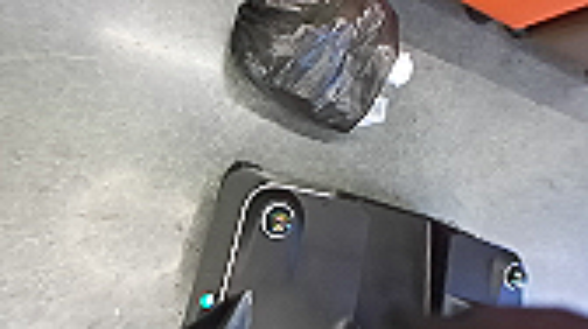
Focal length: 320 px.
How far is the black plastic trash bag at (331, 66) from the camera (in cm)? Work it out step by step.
True size ≈ 30.2 cm
Edge pixels: (243, 66), (393, 66)
Size in pixels = 393 - 243 = 150 px
Distance from the camera = focal length · true size / size in pixels = 320 · 30.2 / 150 = 64.4 cm
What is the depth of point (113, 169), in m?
0.70
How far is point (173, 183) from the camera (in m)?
0.73
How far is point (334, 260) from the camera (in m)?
0.53
